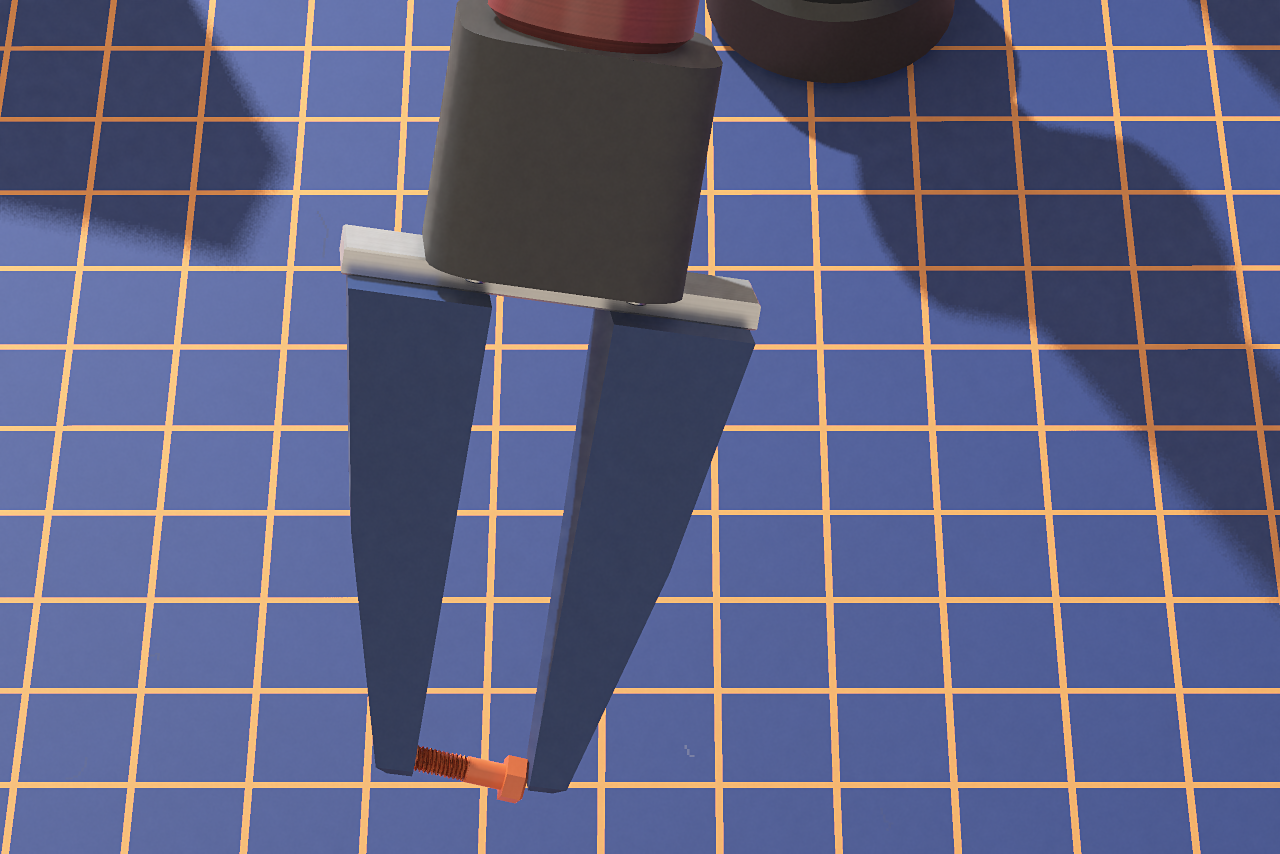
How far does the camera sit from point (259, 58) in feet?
4.24

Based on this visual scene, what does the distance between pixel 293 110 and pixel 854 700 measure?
0.29 metres

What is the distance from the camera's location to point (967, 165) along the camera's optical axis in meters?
1.26

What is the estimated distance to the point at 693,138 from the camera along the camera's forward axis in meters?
0.82

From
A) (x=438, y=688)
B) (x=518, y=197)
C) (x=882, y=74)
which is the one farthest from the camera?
(x=882, y=74)

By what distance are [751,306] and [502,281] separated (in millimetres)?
56

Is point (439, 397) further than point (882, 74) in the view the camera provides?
No

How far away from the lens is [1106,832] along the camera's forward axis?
109.2cm

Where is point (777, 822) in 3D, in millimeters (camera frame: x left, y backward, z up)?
(-38, -1095, -109)

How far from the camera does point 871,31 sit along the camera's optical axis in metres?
1.26

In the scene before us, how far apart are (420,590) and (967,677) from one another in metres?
0.31

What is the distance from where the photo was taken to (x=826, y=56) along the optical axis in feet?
4.16

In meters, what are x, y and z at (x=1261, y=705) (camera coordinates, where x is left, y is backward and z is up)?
(-0.175, -1.121, -0.079)

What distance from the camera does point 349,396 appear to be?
0.83 metres

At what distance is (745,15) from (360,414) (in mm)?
464

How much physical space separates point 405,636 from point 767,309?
0.38m

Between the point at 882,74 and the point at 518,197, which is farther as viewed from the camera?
the point at 882,74

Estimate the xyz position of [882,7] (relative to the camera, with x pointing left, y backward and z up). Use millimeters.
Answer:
(-77, -1259, 133)

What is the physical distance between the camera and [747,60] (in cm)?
129.1

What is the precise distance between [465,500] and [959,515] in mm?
145

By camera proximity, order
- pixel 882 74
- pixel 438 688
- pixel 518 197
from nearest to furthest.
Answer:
pixel 518 197, pixel 438 688, pixel 882 74

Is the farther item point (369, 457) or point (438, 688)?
point (438, 688)

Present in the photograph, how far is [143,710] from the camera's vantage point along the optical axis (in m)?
1.12
